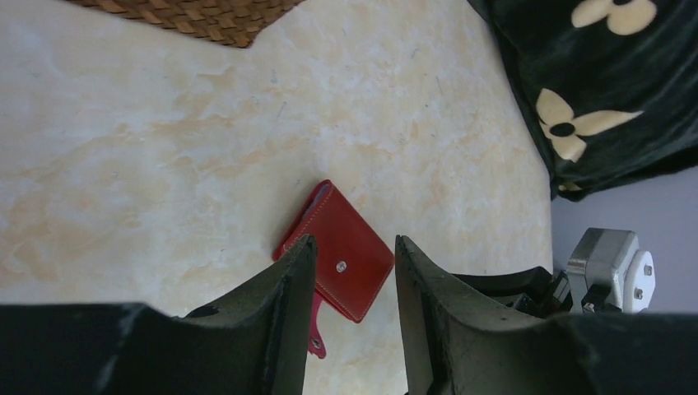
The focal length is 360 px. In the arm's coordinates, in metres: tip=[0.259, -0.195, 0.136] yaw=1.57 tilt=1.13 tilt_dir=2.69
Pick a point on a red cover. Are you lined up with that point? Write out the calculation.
Red cover: pixel (355, 255)
Where the gripper would land if it went straight down: (230, 237)
Error right in the picture: about 0.101 m
Error up in the picture: about -0.016 m
Picture right, in the arm's axes = (cos(yaw), sin(yaw)) = (cos(1.57), sin(1.57)) = (0.001, 1.000)
Picture up, in the arm's axes = (-sin(yaw), cos(yaw)) = (-1.000, 0.001)
Move = error right * picture right + error up * picture up = 0.101 * (0.001, 1.000) + (-0.016) * (-1.000, 0.001) = (0.016, 0.101) m
New position = tip + move = (0.259, -0.195) + (0.016, 0.101) = (0.275, -0.094) m
Distance to move = sqrt(0.016^2 + 0.101^2) = 0.102 m
Lined up (within 0.02 m)? 0.102 >= 0.02, so no
